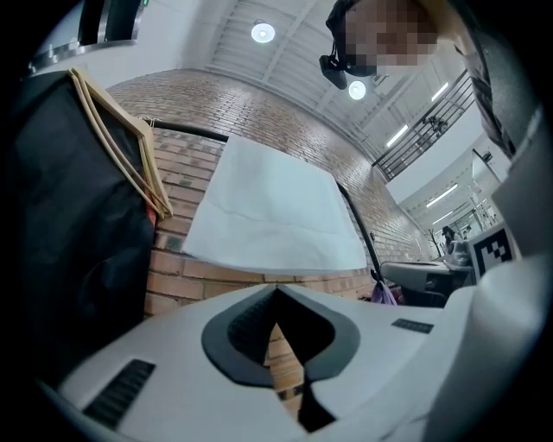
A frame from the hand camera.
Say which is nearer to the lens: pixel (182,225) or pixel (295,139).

pixel (182,225)

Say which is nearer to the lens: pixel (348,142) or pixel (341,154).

pixel (341,154)

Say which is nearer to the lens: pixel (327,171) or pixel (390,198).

pixel (327,171)

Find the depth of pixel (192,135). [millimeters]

564 mm

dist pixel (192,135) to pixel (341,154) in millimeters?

2016 mm

